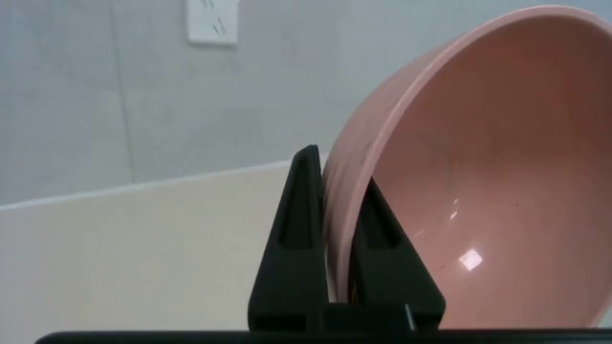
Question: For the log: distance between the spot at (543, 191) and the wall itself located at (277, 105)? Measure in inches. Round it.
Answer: 23 in

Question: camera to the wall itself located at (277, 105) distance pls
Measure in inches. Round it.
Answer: 27 in

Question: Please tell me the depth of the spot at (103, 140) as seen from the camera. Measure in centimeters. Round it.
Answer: 55 cm

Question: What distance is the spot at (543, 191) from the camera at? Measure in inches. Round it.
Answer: 6 in

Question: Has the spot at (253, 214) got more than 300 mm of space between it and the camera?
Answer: yep

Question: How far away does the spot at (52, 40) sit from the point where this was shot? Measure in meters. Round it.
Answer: 0.42 m

